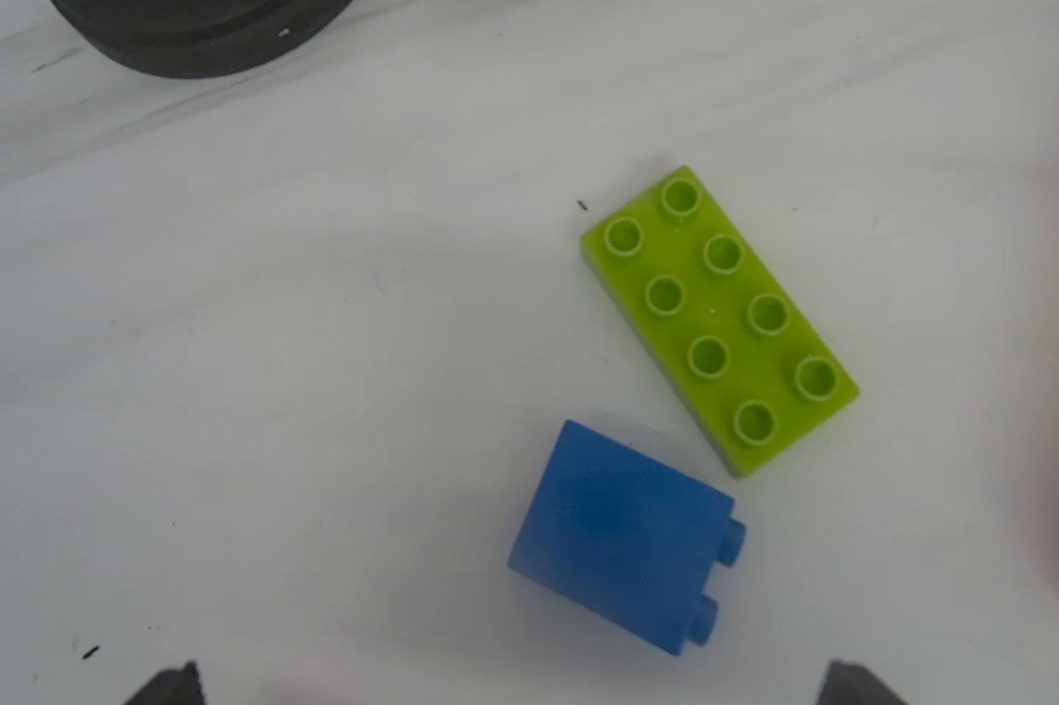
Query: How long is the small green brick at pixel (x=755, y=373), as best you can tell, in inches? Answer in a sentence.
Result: From one end to the other, the small green brick at pixel (x=755, y=373) is roughly 2.5 inches.
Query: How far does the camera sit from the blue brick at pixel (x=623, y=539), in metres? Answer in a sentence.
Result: In camera coordinates, the blue brick at pixel (x=623, y=539) has a depth of 0.144 metres.
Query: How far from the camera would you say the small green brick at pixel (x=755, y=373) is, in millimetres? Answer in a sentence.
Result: The range from the camera to the small green brick at pixel (x=755, y=373) is 155 millimetres.
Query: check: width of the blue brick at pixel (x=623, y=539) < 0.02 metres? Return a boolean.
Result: false
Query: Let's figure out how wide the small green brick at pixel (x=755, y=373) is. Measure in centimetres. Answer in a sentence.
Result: The true width of the small green brick at pixel (x=755, y=373) is 3.2 centimetres.
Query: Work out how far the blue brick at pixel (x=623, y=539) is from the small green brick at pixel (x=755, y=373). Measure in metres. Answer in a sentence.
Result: The distance of the blue brick at pixel (x=623, y=539) from the small green brick at pixel (x=755, y=373) is about 0.045 metres.
